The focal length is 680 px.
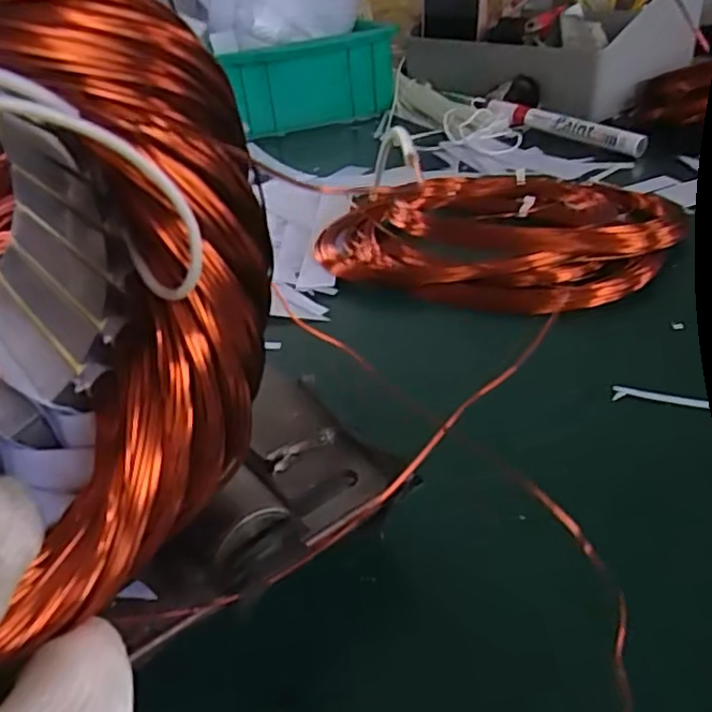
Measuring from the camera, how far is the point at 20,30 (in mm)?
88

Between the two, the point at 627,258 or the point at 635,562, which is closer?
the point at 627,258

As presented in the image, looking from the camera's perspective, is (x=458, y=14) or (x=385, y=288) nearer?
(x=385, y=288)

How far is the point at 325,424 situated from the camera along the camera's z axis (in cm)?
21.4

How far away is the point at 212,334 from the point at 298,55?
0.529 m

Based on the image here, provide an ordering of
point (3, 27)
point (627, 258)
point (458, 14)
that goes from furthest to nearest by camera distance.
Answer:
point (458, 14)
point (627, 258)
point (3, 27)

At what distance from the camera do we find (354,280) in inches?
14.08

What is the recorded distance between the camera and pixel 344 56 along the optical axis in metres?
0.601

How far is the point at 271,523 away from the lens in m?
0.156

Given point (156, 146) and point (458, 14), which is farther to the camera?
point (458, 14)

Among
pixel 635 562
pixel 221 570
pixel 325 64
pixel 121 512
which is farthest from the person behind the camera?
pixel 325 64

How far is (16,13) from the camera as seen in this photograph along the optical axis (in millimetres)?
87

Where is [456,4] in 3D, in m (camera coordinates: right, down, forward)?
(0.098, -0.344, 0.661)

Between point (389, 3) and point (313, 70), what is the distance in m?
0.228

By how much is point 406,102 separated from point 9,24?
23.32 inches

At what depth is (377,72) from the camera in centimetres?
61.7

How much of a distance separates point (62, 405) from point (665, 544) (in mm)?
463

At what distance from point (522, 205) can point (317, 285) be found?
0.455 ft

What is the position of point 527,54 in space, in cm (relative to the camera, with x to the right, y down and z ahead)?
(14.4, -25.4, 56.8)

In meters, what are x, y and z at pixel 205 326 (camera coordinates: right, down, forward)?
(-0.028, -0.005, 0.125)

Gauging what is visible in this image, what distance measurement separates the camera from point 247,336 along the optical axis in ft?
0.436

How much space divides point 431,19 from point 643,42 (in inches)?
8.73

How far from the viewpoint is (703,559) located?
1.576ft
